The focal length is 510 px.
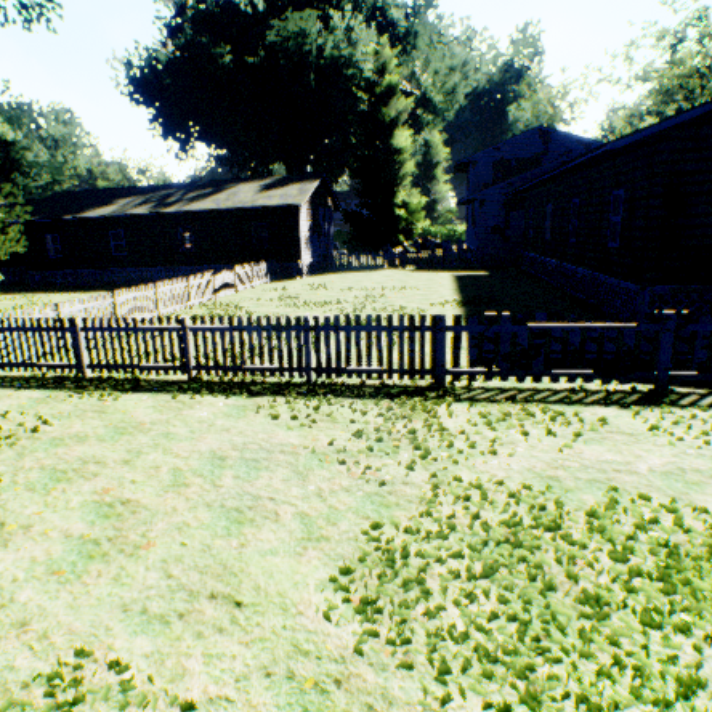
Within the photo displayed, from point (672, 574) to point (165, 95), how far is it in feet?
156

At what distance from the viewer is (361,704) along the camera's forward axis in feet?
10.2

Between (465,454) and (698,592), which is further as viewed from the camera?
(465,454)

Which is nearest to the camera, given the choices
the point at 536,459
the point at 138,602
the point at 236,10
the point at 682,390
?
the point at 138,602

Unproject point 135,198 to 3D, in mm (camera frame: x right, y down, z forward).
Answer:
(-15242, -10842, 34334)

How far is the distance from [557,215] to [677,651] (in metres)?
22.6

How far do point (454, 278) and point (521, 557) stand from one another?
25536 mm

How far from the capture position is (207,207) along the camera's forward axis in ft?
100

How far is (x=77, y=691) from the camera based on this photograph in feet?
10.3

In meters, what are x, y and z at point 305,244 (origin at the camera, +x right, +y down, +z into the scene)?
(-3.30, -7.02, 32.42)

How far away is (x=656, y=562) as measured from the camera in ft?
14.6

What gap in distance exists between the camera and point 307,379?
32.3 ft

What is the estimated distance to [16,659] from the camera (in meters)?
3.37

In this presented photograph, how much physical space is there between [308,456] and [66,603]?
3258 millimetres

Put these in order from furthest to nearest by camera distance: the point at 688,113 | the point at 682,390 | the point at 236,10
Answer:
the point at 236,10
the point at 688,113
the point at 682,390

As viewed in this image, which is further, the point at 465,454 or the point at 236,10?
the point at 236,10

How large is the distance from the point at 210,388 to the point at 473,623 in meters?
6.85

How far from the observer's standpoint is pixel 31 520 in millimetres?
5120

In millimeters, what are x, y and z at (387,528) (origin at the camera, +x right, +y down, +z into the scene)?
(285, 1674, 4983)

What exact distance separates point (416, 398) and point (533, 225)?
946 inches

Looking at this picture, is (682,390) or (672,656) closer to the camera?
(672,656)

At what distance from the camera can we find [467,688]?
10.6 feet

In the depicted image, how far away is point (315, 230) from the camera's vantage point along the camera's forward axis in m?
34.9
